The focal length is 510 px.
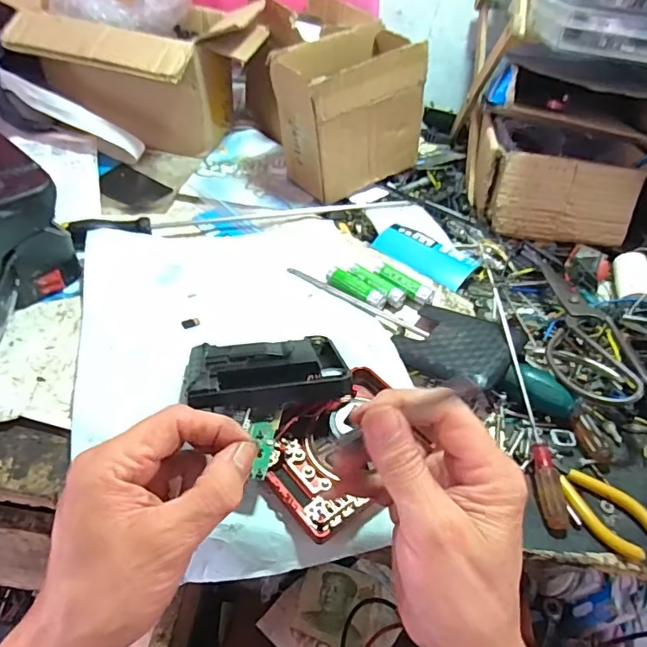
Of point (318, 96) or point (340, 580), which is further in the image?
point (318, 96)

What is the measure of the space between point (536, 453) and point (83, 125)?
600 mm

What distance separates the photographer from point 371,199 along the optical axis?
2.048 ft

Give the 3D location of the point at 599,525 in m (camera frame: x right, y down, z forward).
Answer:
(0.183, 0.134, 0.334)

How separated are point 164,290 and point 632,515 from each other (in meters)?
0.418

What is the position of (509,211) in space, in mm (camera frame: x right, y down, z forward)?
(198, -120, 544)

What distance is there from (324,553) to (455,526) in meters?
0.124

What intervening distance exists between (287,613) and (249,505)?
13.7cm

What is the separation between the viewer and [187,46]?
1.866 feet

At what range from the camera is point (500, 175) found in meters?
0.532

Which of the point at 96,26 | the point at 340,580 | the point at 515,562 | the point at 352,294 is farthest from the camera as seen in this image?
the point at 96,26

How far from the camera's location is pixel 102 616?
0.217 meters

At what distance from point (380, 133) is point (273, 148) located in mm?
162

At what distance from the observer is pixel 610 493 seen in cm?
35.4

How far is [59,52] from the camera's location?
1.866ft

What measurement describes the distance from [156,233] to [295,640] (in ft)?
1.345

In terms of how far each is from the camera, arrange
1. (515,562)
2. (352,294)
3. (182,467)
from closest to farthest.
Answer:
(515,562) < (182,467) < (352,294)

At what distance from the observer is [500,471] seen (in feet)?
0.785

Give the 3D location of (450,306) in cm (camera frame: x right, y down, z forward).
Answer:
(12.1, -1.6, 48.4)

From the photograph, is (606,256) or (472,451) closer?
(472,451)

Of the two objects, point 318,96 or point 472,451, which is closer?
point 472,451

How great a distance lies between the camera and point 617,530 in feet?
1.123

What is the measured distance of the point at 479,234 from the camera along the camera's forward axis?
0.577 metres
